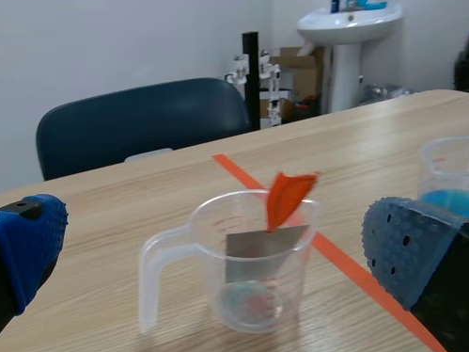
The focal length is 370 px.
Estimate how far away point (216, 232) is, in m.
0.313
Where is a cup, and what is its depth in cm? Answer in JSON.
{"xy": [257, 304], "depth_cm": 25.6}
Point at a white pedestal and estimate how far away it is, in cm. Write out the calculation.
Position in the image: (344, 98)
Edge pixels: (332, 77), (359, 79)
Apparent size = √((359 − 332)² + (79 − 77)²) = 27 px
True size ≈ 17.0 cm
Distance = focal length × true size / apparent size = 370 × 17.0 / 27 = 233.0 cm
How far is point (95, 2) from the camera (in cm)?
131.3
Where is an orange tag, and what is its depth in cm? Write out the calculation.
Position in the image: (288, 192)
Edge pixels: (272, 186), (297, 206)
Apparent size = √((297 − 272)² + (206 − 186)²) = 32 px
True size ≈ 1.4 cm
Distance = focal length × true size / apparent size = 370 × 1.4 / 32 = 16.2 cm
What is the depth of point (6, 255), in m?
0.092
